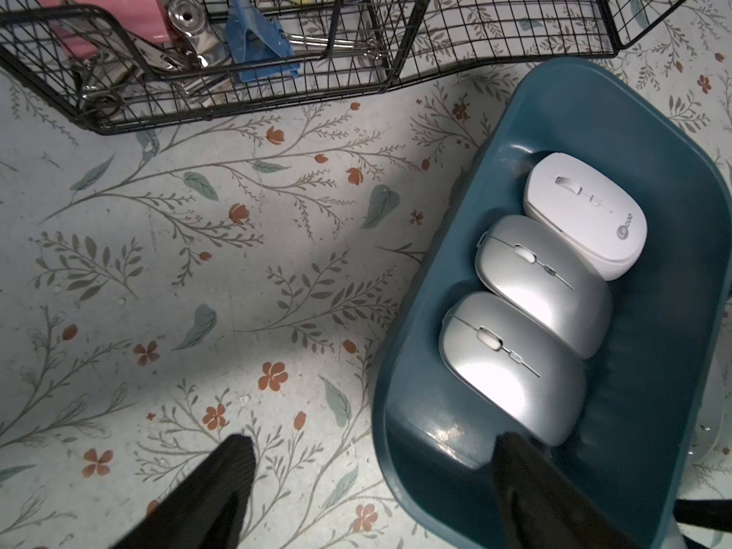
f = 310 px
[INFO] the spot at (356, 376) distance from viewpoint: 19.1 centimetres.
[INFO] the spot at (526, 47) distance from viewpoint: 24.6 centimetres.
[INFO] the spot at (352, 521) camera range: 18.1 centimetres.
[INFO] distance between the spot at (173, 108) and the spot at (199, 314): 11.6 centimetres.
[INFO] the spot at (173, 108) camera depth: 18.5 centimetres.
